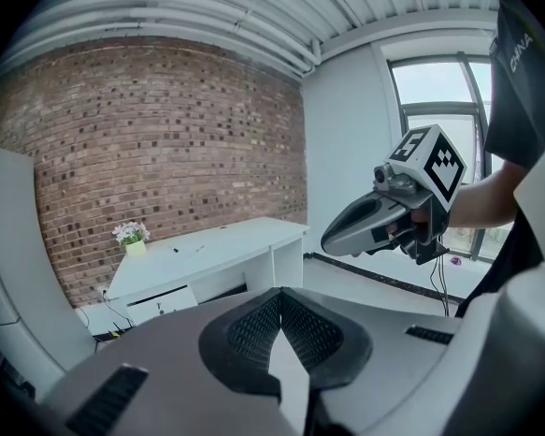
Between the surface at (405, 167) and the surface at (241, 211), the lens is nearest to the surface at (405, 167).
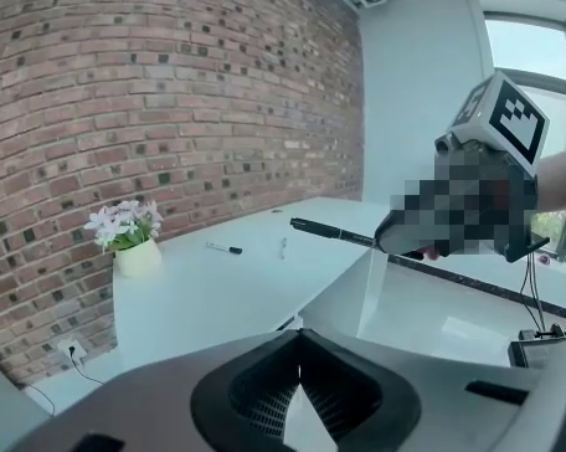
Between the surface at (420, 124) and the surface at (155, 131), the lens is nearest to the surface at (155, 131).
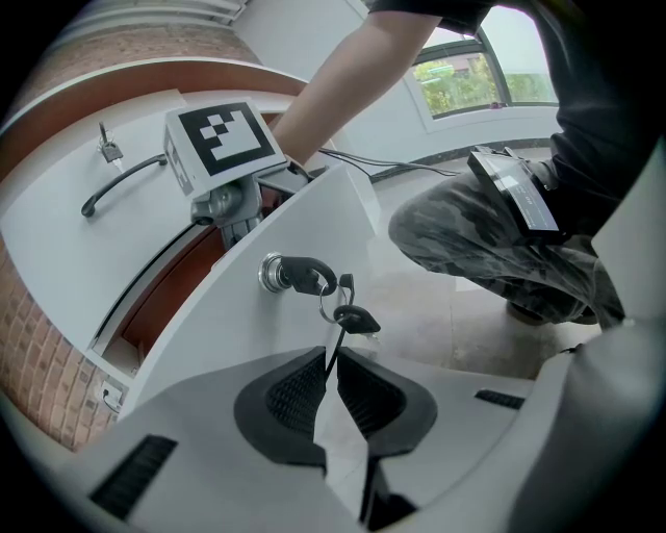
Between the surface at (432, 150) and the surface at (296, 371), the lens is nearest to the surface at (296, 371).
